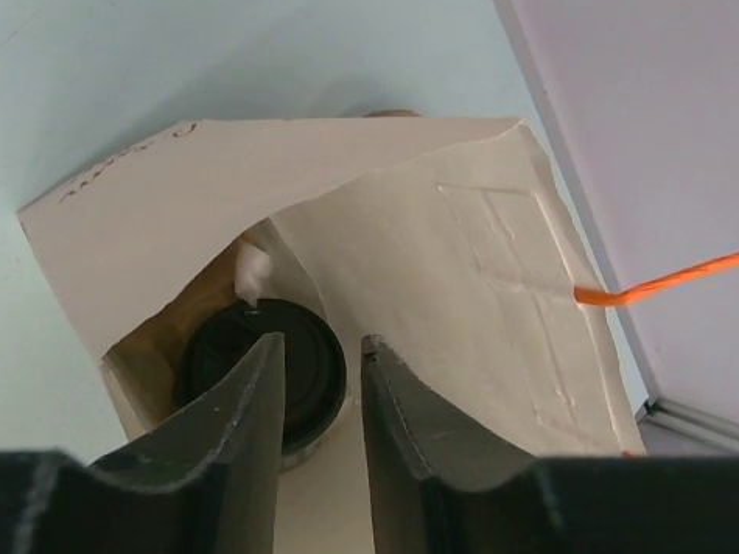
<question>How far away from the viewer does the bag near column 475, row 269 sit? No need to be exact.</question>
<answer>approx. 9 in</answer>
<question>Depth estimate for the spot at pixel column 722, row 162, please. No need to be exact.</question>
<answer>approx. 20 in</answer>
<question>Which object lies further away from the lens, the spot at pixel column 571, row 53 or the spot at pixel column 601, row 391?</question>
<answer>the spot at pixel column 571, row 53</answer>
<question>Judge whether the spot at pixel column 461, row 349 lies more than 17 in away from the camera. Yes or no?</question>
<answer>no</answer>
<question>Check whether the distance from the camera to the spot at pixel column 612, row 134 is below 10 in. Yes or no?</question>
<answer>no</answer>
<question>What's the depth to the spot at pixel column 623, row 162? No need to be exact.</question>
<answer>approx. 22 in</answer>
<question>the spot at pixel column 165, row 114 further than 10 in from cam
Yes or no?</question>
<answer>yes</answer>
